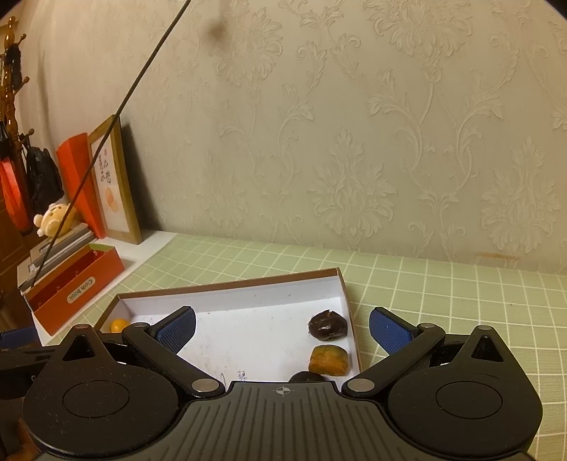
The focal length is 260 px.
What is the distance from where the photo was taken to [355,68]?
11.10 inches

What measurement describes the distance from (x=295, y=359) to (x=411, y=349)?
0.205 metres

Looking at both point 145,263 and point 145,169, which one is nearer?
point 145,263

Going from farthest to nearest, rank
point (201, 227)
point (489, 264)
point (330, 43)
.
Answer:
1. point (201, 227)
2. point (489, 264)
3. point (330, 43)

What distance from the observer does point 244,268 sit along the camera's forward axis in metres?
0.422

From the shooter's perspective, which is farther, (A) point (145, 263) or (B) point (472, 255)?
(A) point (145, 263)

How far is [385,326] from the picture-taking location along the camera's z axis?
0.113 m

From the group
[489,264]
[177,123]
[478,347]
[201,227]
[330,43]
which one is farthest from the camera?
[201,227]

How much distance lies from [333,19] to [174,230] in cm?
59.9

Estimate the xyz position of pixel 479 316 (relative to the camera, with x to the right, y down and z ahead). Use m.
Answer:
(0.228, 0.083, 0.235)

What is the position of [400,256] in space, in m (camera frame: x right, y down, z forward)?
(0.177, 0.018, 0.367)

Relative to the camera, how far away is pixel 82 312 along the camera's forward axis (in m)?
0.393

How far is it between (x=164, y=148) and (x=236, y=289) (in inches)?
15.80

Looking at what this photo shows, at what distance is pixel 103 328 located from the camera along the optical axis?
302mm

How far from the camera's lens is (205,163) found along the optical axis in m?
0.495

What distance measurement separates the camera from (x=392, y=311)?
285mm

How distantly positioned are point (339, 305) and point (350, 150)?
211 millimetres

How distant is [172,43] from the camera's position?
376 millimetres

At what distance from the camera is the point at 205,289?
1.090 feet

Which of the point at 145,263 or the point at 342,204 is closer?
the point at 342,204

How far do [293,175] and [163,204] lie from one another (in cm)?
39.0

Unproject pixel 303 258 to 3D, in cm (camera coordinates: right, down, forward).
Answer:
(3.3, 2.2, 41.1)

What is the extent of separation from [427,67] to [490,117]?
0.101m
